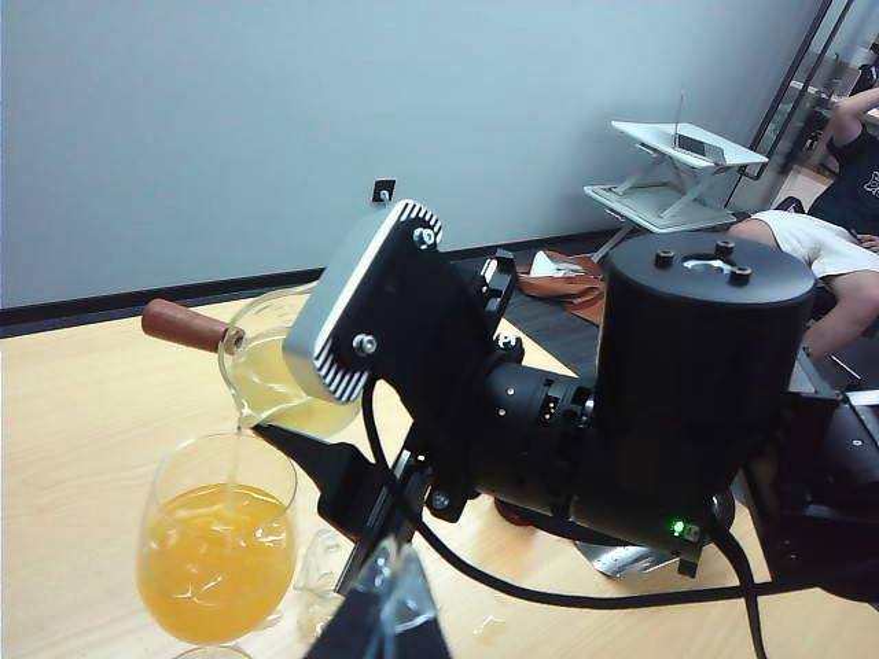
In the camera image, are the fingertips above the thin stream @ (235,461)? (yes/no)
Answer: No
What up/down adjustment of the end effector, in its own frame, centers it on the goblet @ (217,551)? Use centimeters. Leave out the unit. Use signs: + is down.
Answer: 14.7
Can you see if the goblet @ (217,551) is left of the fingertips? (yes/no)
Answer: Yes
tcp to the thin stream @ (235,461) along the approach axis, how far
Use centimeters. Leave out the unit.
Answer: 17.9
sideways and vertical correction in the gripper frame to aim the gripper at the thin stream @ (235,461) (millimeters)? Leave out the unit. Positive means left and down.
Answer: 102, 132
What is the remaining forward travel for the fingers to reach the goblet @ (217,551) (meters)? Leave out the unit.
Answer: 0.135
